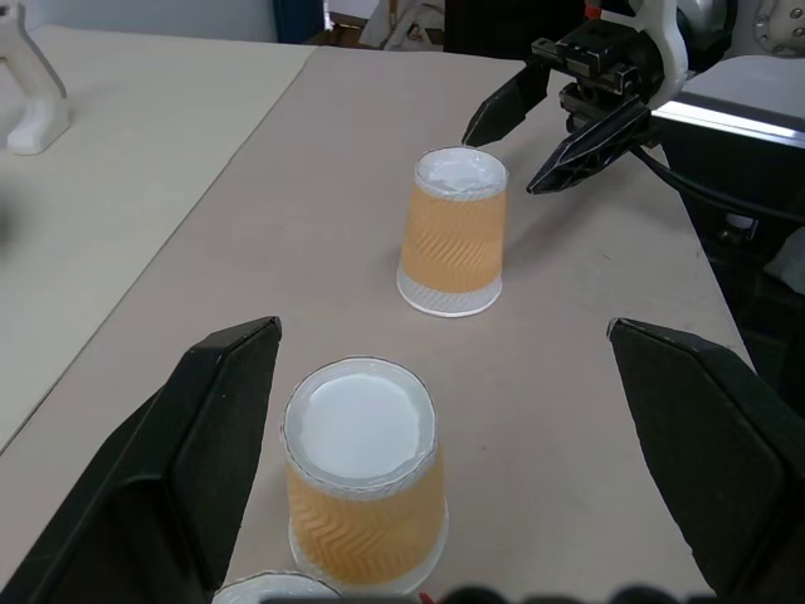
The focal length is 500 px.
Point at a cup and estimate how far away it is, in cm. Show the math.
Location: (450, 261)
Edges: (447, 316), (457, 148)
Size in pixels = √((457 - 447)² + (316 - 148)²) = 168 px
Actual size ≈ 10.1 cm
Depth = focal length × actual size / size in pixels = 500 × 10.1 / 168 = 30.1 cm
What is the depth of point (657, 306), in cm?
32.0
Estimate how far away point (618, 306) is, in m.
0.320
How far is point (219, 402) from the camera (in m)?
0.070
